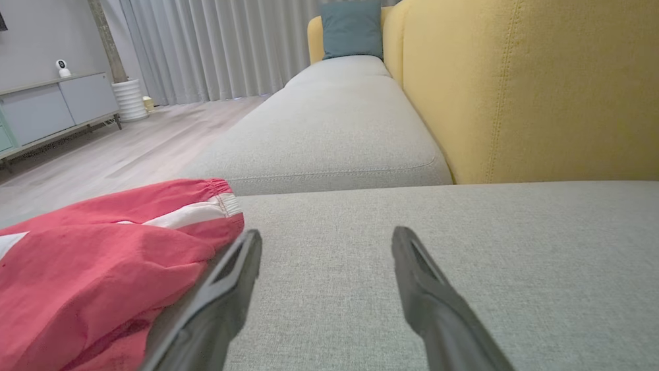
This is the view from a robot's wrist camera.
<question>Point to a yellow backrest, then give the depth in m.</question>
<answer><559, 61>, 0.431m</answer>
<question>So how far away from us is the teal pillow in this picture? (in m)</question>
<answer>The depth is 2.528m.</answer>
